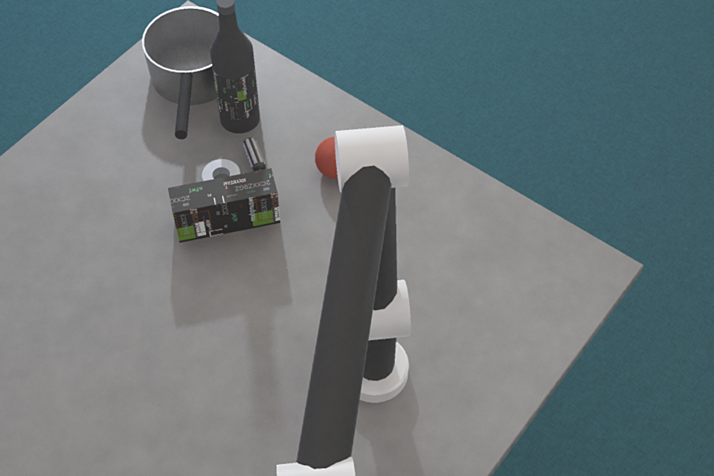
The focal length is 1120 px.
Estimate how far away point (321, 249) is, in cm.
195.7
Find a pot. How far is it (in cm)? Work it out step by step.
Location: (182, 50)
Edges: (149, 71), (213, 74)
Size in the image = √((213 − 149)² + (74 − 71)²) = 64 px
True size ≈ 12.3 cm
Depth = focal length × true size / size in the image = 1120 × 12.3 / 64 = 215.2 cm
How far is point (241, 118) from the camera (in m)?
2.068
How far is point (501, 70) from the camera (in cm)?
304.8
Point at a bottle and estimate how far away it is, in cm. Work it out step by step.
Location: (234, 73)
Edges: (213, 69), (253, 63)
Size in the image = √((253 − 213)² + (69 − 63)²) = 40 px
True size ≈ 7.2 cm
Depth = focal length × true size / size in the image = 1120 × 7.2 / 40 = 201.6 cm
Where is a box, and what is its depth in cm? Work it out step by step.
Location: (224, 204)
Edges: (173, 215), (276, 195)
Size in the image = √((276 − 173)² + (215 − 195)²) = 105 px
True size ≈ 17.8 cm
Depth = focal length × true size / size in the image = 1120 × 17.8 / 105 = 189.9 cm
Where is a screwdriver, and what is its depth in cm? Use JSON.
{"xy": [253, 154], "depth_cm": 204.4}
